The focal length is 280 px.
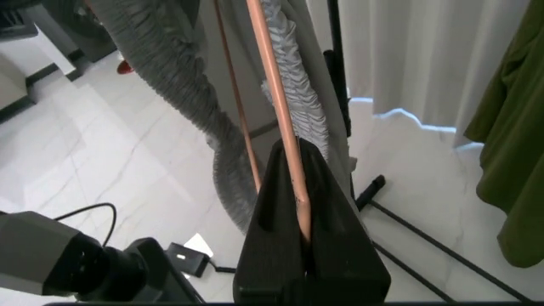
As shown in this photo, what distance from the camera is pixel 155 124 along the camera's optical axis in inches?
81.46

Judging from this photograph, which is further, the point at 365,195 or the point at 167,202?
the point at 167,202

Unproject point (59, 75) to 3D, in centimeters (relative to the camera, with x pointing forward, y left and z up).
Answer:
(352.2, 275.0, 102.0)

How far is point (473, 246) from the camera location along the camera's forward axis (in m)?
0.947

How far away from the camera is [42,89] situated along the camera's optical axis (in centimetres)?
337.6

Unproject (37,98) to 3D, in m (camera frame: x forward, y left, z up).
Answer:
(3.219, 2.780, 0.659)

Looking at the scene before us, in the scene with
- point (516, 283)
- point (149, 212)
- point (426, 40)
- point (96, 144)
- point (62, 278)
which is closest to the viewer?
point (62, 278)

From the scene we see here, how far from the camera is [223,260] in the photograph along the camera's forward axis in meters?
1.200

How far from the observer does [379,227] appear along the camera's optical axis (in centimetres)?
108.7

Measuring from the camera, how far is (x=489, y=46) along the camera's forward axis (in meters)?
0.908

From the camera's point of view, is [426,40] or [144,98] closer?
[426,40]

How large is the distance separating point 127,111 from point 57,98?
1394mm

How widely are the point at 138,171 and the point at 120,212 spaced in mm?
302

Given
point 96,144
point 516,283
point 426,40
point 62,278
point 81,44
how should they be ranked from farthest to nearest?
point 81,44
point 96,144
point 426,40
point 516,283
point 62,278

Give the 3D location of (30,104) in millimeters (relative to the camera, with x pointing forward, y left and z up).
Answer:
(3151, 2812, 576)

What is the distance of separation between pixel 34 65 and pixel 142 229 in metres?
3.169

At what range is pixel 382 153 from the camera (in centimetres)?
130.5

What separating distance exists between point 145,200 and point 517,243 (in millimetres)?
1609

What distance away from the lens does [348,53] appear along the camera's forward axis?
1.413 metres

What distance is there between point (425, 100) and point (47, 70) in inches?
164.02

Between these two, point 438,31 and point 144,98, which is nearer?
point 438,31

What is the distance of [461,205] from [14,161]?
3.295m

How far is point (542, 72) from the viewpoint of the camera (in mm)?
419
